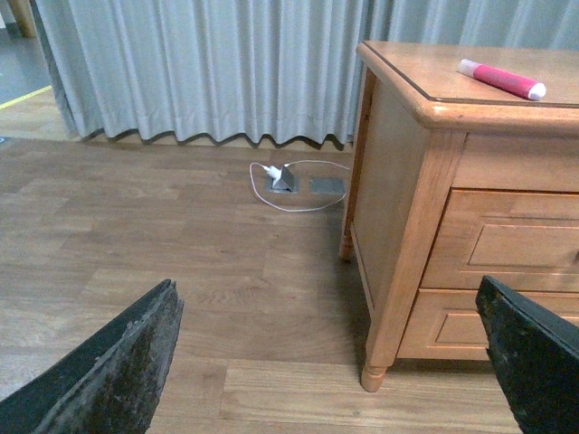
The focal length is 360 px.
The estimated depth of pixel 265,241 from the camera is 103.0 cm.
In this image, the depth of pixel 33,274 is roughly 88.7 cm.
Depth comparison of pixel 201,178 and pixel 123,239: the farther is pixel 201,178.
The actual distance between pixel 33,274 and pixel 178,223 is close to 38.3 cm.
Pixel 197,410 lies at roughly 61.4 cm from the camera.
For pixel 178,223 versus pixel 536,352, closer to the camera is pixel 536,352.
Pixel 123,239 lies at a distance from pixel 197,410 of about 57.4 cm.
